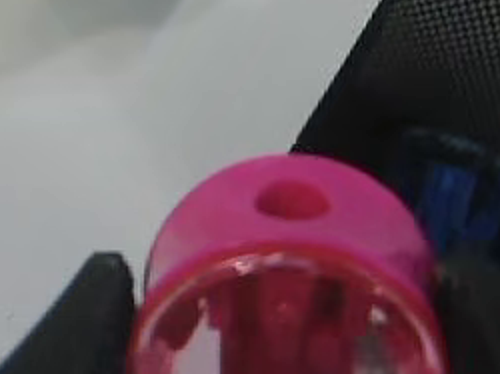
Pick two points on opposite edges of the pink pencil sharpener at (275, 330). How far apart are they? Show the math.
Actual size ≈ 3.2 cm
Edges: (135, 330), (437, 330)
Size in the image = 437 − 135 = 302 px
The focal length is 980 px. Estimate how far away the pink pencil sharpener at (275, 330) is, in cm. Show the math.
Distance from the camera = focal length × actual size / size in the image = 980 × 3.2 / 302 = 10.4 cm
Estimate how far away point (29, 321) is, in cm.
27.3
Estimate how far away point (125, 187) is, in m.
0.292
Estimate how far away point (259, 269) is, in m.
0.101
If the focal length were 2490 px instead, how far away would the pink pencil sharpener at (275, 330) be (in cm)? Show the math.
Distance from the camera = focal length × actual size / size in the image = 2490 × 3.2 / 302 = 26.4 cm
